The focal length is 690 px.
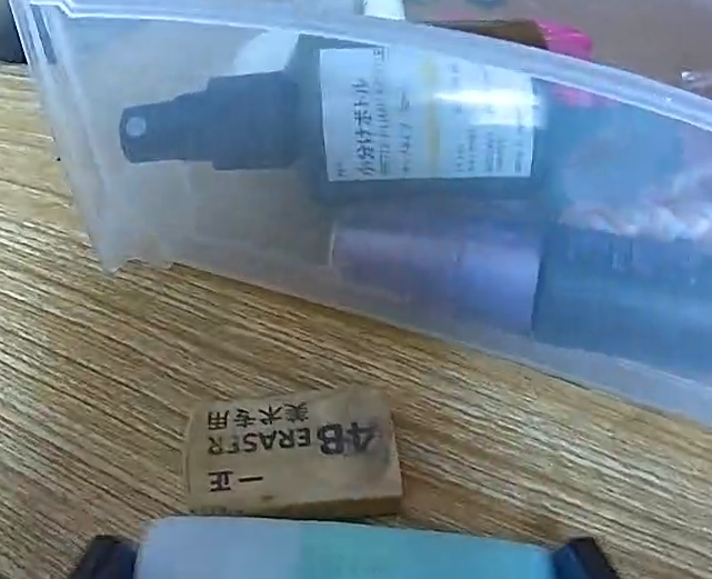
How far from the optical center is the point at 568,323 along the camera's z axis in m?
0.134

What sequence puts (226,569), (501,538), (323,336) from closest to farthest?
(226,569)
(501,538)
(323,336)

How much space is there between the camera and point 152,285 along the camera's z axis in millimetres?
168

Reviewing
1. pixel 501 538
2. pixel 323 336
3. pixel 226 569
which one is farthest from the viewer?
pixel 323 336

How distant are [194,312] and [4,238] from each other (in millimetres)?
70

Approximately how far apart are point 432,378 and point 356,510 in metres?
0.040

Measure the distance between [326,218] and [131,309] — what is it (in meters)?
0.058

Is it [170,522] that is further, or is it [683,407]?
[683,407]

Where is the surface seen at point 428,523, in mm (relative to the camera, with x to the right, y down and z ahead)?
(14, 45, 125)

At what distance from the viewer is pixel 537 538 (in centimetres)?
12.3

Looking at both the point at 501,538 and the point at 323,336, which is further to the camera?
the point at 323,336

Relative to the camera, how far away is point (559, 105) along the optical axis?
9.7 cm

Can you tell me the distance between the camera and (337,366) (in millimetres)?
152

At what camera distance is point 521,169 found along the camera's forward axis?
110mm

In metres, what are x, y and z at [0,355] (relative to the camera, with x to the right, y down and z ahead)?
(-0.087, 0.014, 0.152)

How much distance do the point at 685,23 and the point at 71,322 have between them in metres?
0.224

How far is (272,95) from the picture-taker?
0.115 metres

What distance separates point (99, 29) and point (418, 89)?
59mm

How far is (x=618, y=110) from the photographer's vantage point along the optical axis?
0.306 ft

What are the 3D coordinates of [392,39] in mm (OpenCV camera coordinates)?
(6, -38, 99)

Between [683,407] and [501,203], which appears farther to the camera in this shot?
[683,407]

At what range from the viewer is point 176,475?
0.433 feet

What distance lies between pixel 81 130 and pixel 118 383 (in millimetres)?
57
